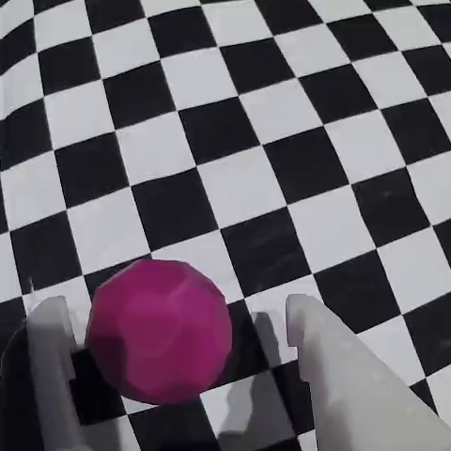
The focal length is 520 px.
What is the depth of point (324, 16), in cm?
17.0
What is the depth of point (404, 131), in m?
0.155
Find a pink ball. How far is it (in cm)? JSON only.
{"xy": [159, 334], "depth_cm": 10.1}
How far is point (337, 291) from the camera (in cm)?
13.8
